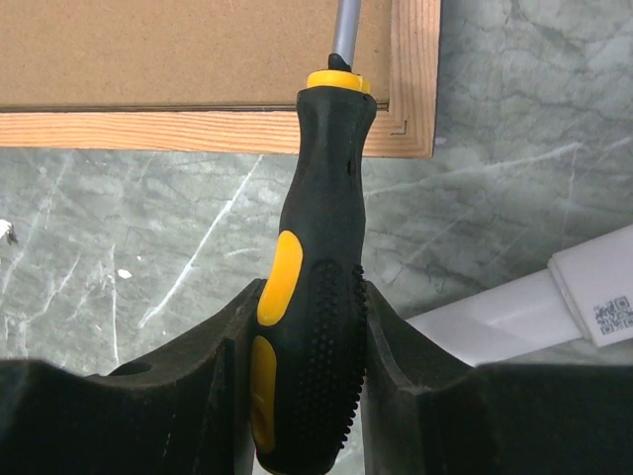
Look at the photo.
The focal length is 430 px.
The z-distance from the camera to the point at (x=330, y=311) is 10.6 centimetres.
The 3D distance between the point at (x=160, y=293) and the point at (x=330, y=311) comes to 14.7 centimetres.
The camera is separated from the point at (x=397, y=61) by 13.2 centimetres.
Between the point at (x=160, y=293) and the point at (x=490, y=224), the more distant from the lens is the point at (x=160, y=293).
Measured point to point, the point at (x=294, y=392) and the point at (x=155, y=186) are 13.4 centimetres apart.
